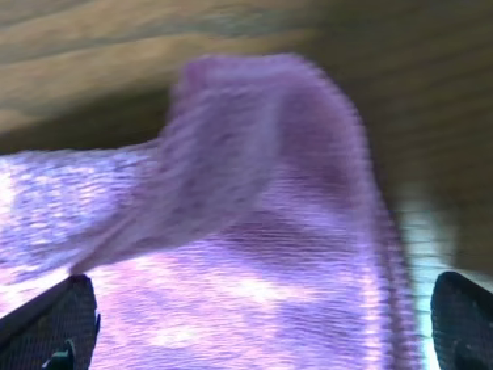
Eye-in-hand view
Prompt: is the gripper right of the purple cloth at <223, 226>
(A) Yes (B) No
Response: A

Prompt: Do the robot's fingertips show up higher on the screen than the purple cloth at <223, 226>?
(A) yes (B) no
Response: B

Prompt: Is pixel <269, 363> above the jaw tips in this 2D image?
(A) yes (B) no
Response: B

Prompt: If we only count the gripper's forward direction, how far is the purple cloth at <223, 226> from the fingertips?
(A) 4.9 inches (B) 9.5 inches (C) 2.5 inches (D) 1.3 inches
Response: D

